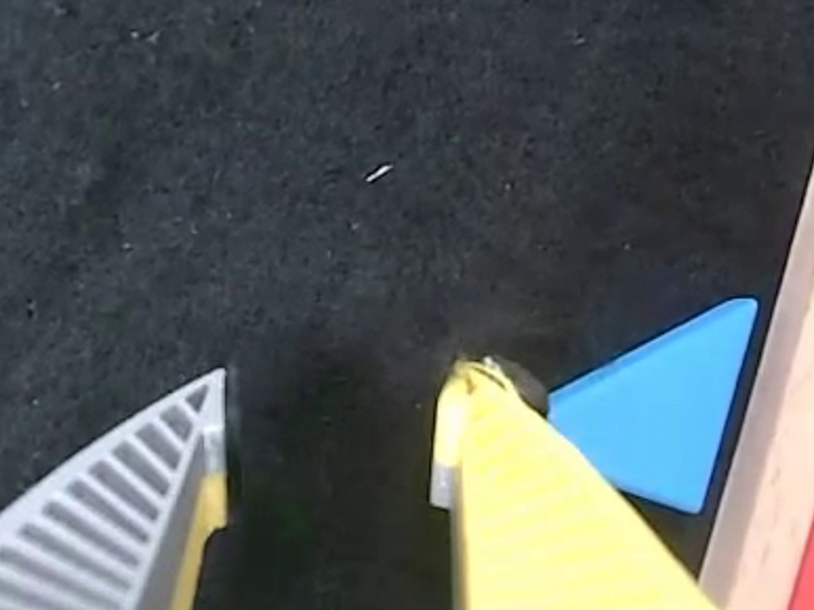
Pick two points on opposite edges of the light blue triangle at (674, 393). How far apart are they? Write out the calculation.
True size ≈ 2.1 cm
Edges: (591, 370), (730, 409)
Size in the image = √((730 − 591)² + (409 − 370)²) = 144 px
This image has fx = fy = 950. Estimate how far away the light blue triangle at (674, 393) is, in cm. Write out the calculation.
Depth = focal length × true size ÷ size in the image = 950 × 2.1 ÷ 144 = 13.9 cm
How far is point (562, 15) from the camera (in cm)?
15.1
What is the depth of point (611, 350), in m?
0.148
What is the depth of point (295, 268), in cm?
14.4
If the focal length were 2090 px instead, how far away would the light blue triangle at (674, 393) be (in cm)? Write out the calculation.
Depth = focal length × true size ÷ size in the image = 2090 × 2.1 ÷ 144 = 30.5 cm
